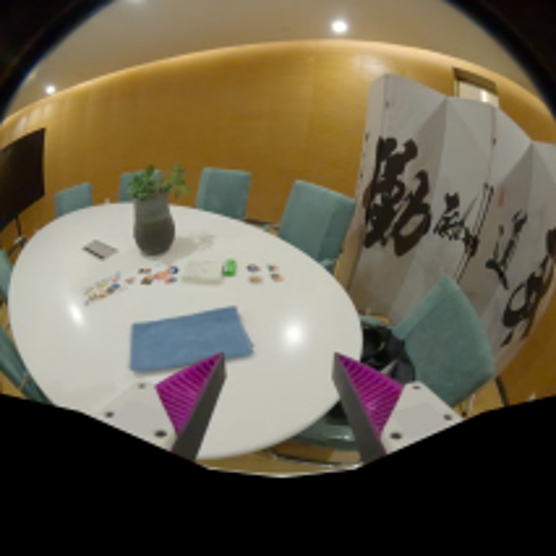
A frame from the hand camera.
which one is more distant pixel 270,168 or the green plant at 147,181 pixel 270,168
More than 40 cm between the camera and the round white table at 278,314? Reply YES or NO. YES
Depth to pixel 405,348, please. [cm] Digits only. 76.8
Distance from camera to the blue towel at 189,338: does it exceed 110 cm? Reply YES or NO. NO
